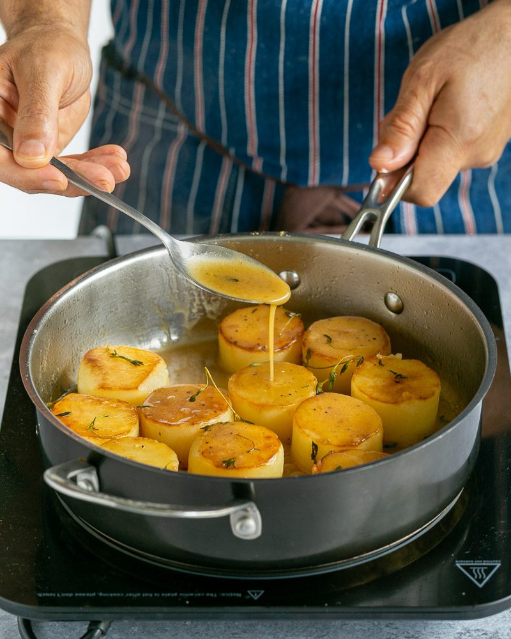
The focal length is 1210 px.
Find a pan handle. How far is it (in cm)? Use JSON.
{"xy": [89, 492], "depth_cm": 59.5}
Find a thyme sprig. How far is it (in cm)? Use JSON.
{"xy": [220, 392], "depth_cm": 75.6}
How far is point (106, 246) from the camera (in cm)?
98.0
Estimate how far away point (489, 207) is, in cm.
104.6
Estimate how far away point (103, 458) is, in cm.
61.2
